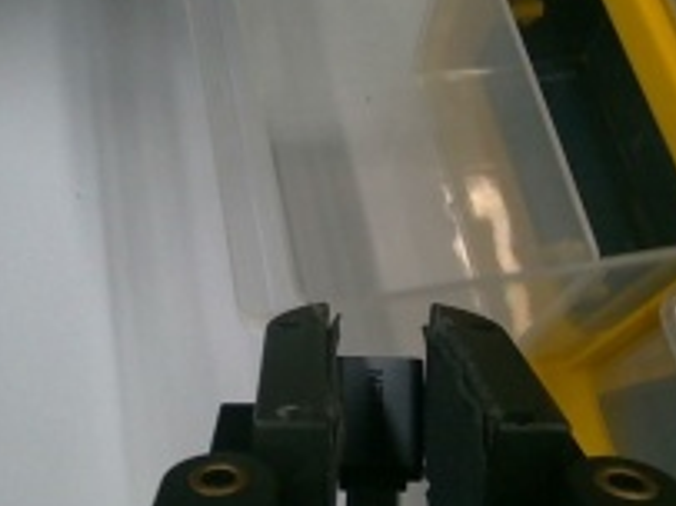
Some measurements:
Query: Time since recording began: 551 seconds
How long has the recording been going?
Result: 551 seconds
Query: Does the spot at (51,18) appear deeper in the image than the spot at (201,18)? (Y/N)
Result: Y
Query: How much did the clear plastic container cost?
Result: The photo doesn't show what the container cost, so I can't tell.
Query: By what amount is the spot at (184,131) deeper than the spot at (397,451)?
Result: 19.9 centimetres
Query: Measure how far the spot at (201,18) and the spot at pixel (384,124) are from each other.
Result: 12.3 centimetres
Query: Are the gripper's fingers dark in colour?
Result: Yes, they are.
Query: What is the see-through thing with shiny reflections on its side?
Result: It looks like a clear plastic bin or container.
